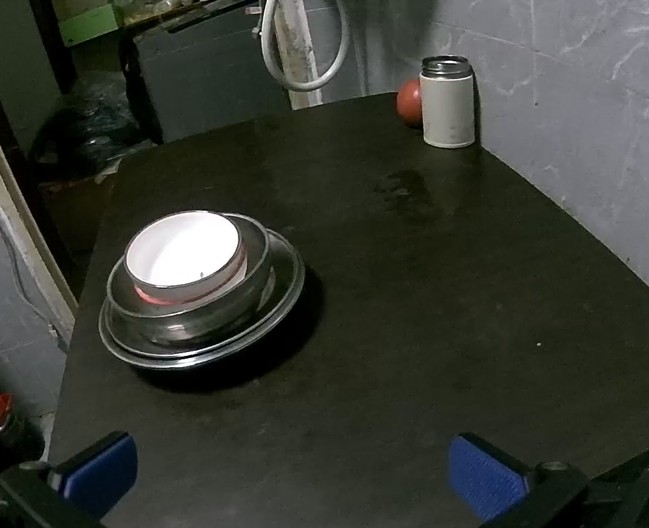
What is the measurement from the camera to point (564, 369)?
0.289m

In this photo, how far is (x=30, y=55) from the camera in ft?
5.469

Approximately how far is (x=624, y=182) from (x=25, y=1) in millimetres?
2231

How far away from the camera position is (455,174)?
52.5 centimetres

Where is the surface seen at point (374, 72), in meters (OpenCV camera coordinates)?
(0.103, -0.385, 0.918)

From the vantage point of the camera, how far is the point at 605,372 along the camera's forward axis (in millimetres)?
279

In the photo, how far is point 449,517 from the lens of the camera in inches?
8.74

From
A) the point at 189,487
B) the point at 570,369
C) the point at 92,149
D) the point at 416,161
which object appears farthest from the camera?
the point at 92,149

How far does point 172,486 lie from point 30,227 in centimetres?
100.9

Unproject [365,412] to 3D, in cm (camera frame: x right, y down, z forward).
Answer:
(2.6, 9.0, 28.8)

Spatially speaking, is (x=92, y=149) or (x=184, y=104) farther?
(x=92, y=149)

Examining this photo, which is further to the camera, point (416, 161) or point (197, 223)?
point (416, 161)

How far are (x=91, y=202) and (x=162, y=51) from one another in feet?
2.881

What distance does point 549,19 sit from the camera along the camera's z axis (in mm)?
376

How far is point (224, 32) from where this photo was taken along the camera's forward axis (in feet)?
3.933

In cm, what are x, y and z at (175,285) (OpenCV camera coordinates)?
(-9.7, 1.3, 30.7)

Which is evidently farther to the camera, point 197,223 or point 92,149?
point 92,149

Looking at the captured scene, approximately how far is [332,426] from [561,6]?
39.7 centimetres

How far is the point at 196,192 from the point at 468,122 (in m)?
0.347

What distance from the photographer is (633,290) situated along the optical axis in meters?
0.338

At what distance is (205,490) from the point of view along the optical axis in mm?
255

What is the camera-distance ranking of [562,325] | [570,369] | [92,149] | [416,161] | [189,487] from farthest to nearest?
[92,149] → [416,161] → [562,325] → [570,369] → [189,487]

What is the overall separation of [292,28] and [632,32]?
0.789 m
